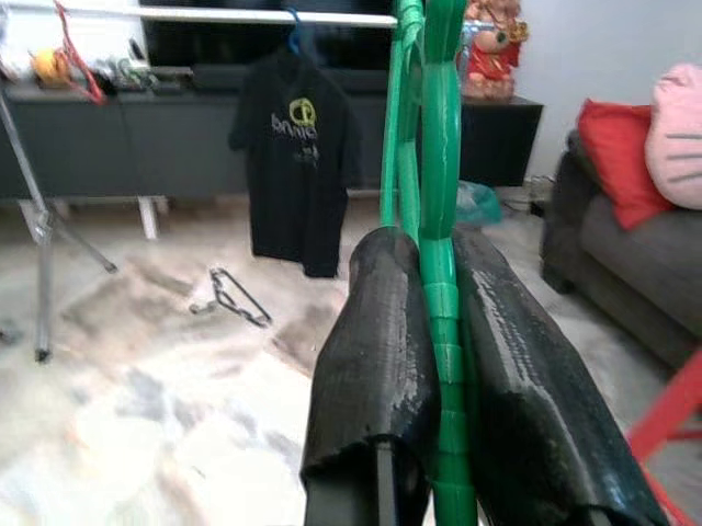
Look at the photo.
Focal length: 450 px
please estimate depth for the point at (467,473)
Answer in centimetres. Roughly 6.4cm.
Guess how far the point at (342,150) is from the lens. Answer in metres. Roughly 1.027m.
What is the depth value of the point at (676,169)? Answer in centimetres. Roughly 107.3cm.
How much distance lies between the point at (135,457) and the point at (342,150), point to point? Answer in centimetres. Roughly 79.3cm.
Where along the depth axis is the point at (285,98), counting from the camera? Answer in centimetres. Roughly 104.9cm.
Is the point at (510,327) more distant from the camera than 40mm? Yes.
